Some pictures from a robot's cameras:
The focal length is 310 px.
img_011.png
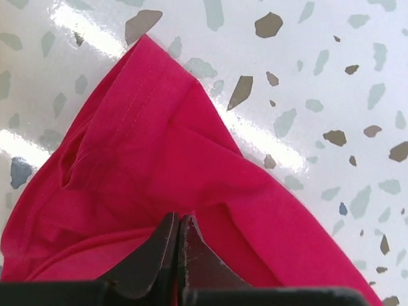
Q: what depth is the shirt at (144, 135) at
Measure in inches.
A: approximately 7.1 in
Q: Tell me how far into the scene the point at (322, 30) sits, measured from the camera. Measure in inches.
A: approximately 8.3 in
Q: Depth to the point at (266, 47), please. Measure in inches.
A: approximately 8.1 in
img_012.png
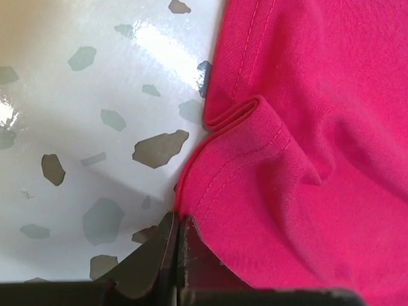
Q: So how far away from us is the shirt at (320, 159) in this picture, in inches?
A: approximately 6.5 in
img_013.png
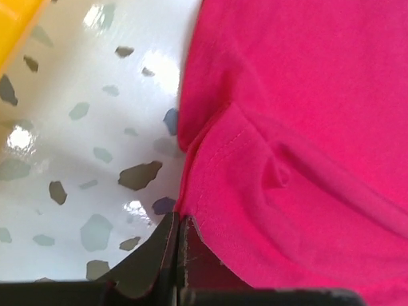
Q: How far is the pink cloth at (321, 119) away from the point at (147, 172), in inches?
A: approximately 4.7 in
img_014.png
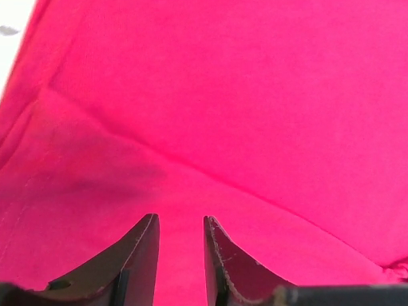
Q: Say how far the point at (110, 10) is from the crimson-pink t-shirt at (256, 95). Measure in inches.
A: approximately 4.2 in
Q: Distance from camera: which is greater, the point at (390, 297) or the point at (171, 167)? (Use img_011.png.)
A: the point at (390, 297)
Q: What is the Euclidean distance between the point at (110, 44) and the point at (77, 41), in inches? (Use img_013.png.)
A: approximately 0.6 in
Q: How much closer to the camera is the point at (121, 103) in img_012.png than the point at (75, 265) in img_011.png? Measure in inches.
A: 2.4 in
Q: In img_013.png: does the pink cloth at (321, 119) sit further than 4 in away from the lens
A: yes
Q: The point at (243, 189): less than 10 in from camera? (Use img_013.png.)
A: yes
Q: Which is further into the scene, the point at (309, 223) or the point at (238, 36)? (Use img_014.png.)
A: the point at (309, 223)
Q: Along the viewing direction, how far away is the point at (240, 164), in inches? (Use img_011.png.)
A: approximately 8.0 in
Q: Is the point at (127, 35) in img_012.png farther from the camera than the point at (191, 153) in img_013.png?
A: no
